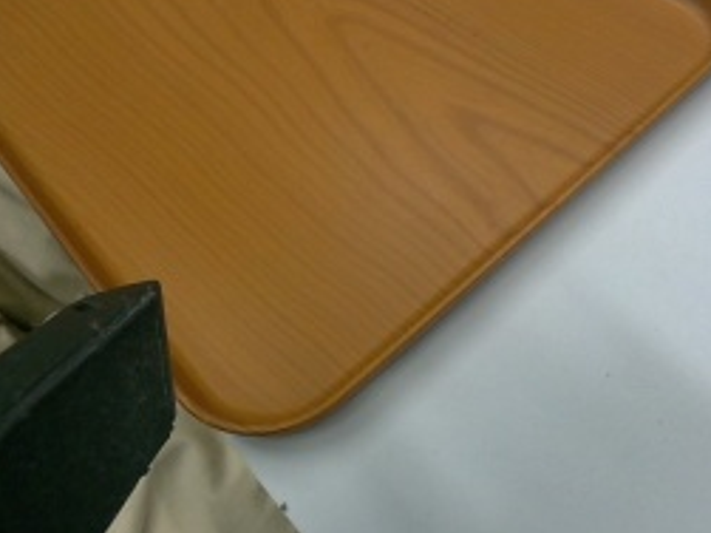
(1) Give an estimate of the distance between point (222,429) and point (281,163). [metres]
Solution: 0.104 metres
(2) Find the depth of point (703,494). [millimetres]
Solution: 165 millimetres
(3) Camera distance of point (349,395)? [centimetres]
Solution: 19.0 centimetres
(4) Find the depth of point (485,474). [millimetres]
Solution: 178 millimetres
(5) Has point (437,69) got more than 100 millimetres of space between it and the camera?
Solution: yes
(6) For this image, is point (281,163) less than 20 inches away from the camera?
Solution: yes
